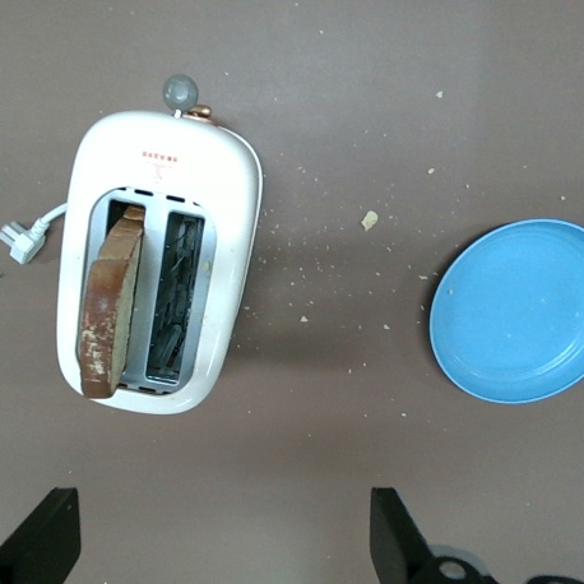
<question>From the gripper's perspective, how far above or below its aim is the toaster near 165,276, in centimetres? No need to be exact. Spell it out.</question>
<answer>Up: seven centimetres</answer>
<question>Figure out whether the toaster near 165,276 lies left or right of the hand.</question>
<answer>Left</answer>
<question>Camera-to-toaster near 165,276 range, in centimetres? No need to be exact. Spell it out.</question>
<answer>Thirty-seven centimetres</answer>
